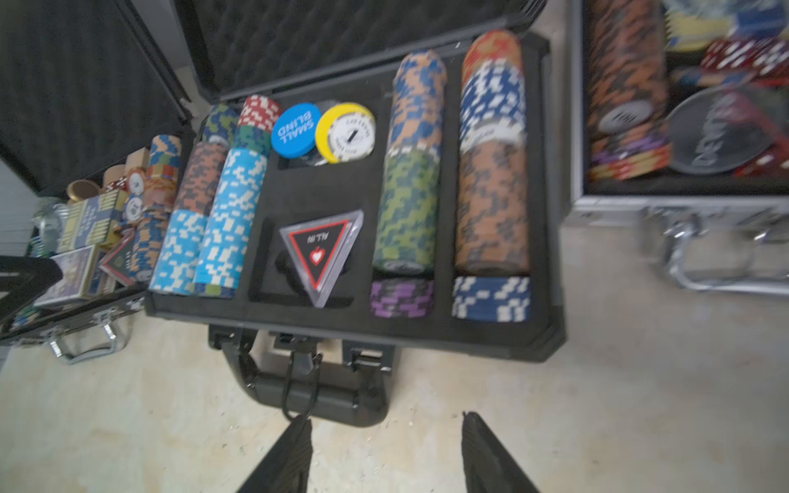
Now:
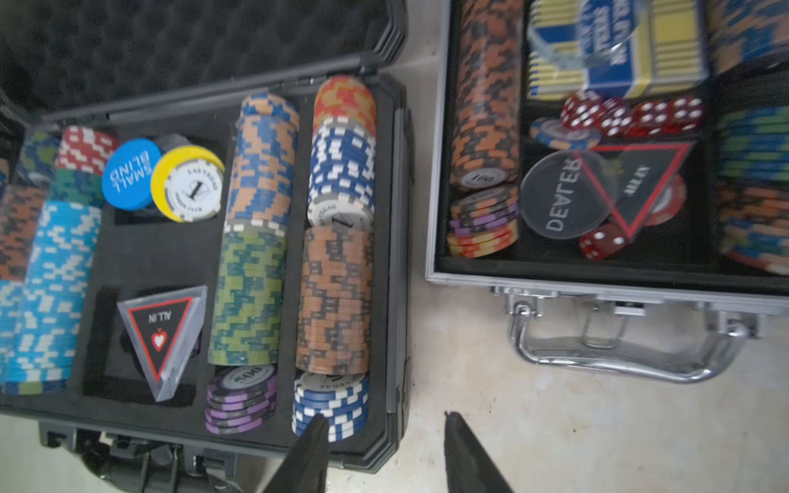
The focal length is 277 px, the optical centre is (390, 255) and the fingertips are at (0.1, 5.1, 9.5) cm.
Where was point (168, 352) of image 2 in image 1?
[325, 266]
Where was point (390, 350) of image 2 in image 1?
[552, 254]
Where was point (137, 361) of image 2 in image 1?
[293, 277]
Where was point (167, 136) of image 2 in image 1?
[323, 101]
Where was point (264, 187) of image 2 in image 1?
[426, 120]
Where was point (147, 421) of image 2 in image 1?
[308, 321]
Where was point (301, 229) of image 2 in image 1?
[454, 157]
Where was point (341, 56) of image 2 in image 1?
[489, 20]
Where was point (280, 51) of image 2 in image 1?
[427, 27]
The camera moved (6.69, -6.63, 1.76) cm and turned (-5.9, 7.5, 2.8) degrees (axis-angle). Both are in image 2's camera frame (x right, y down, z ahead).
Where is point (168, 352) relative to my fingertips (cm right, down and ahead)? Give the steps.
Same point in image 1: (325, 266)
Lens distortion: small
Corrected for the turn = (325, 266) rotated by (5.9, -7.5, -2.8) degrees = (285, 241)
Parallax in x = 285 - 168 = 117 px
Pixels from centre = 285 - 390 = -105 px
Depth = (focal length · move right - pixels from centre · move ahead) / parallax = (277 · 6.69 - (-105) · 1.76) / 117 = (1853.13 - (-184.8)) / 117 = 2037.93 / 117 = 17.4 cm
Right of the camera ≈ -14.0 cm
Down from the camera ≈ 5.7 cm
Offset = (right, down, depth) - fingertips = (-14.0, 5.7, 17.4) - (0.1, 5.1, 9.5) = (-14.1, 0.6, 7.9) cm
Between the fingers? no
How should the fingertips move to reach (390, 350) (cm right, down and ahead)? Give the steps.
Same point in image 1: (552, 254)
Lens distortion: small
Corrected for the turn = (552, 254) rotated by (5.9, -7.5, -2.8) degrees = (507, 220)
Parallax in y = 220 - 350 = -130 px
Pixels from centre = 220 - 255 = -35 px
Depth = (focal length · move down - pixels from centre · move ahead) / parallax = (277 · (-6.63) - (-35) · 1.76) / (-130) = (-1836.51 - (-61.6)) / (-130) = -1774.91 / (-130) = 13.7 cm
Right of the camera ≈ 0.0 cm
Down from the camera ≈ 4.4 cm
Offset = (right, down, depth) - fingertips = (0.0, 4.4, 13.7) - (0.1, 5.1, 9.5) = (-0.1, -0.7, 4.2) cm
Between the fingers? no
